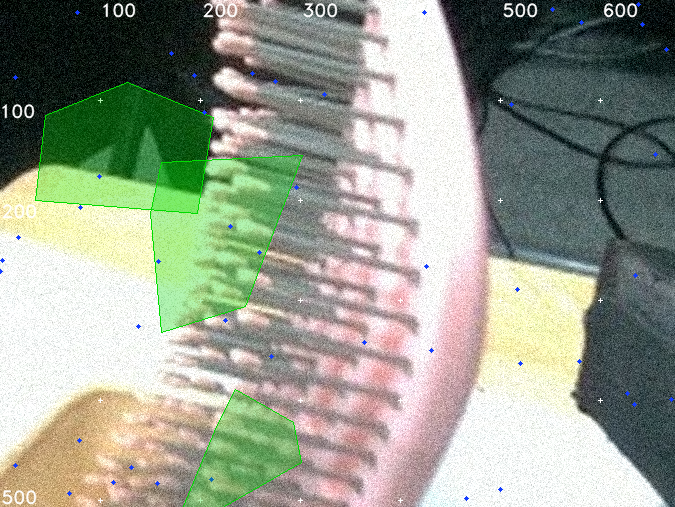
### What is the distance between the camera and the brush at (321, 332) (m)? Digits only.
0.092

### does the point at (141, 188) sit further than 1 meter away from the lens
No.

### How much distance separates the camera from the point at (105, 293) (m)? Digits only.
0.396

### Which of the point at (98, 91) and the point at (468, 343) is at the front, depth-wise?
point at (468, 343)

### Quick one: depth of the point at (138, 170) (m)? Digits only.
1.513

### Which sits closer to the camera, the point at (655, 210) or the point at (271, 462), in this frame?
point at (271, 462)

